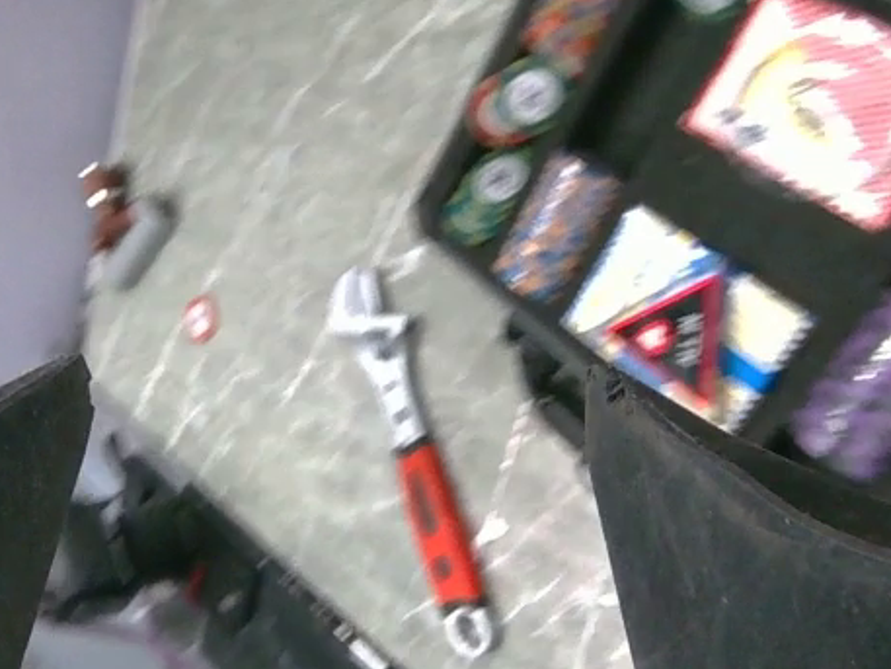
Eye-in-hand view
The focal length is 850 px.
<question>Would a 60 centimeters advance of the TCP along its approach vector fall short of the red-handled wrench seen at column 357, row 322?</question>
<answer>Nope</answer>
